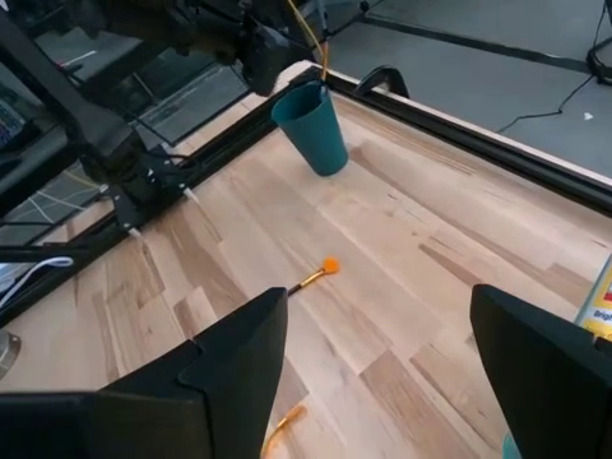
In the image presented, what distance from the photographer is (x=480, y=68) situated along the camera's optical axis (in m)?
2.096

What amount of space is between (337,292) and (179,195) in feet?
1.252

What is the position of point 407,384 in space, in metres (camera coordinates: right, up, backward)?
(0.088, -0.134, -0.350)

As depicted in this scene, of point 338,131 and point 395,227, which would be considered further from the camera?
point 338,131

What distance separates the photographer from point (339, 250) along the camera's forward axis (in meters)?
0.487

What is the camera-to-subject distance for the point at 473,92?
78.04 inches

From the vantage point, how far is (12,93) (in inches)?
51.85

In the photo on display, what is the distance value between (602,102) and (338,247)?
1.700m

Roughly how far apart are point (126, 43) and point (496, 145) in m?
0.924

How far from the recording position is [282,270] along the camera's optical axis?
506 mm

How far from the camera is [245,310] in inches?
3.54

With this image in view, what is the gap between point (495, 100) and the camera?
187.6 centimetres

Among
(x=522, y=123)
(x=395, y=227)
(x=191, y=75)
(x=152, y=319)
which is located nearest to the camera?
(x=395, y=227)

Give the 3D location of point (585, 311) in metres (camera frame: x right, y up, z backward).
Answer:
(0.181, -0.054, -0.250)

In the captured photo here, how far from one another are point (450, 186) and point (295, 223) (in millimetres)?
205

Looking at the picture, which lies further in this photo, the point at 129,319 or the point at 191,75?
the point at 191,75

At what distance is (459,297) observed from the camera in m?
0.380

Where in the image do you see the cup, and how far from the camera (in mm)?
(313,128), 523 mm
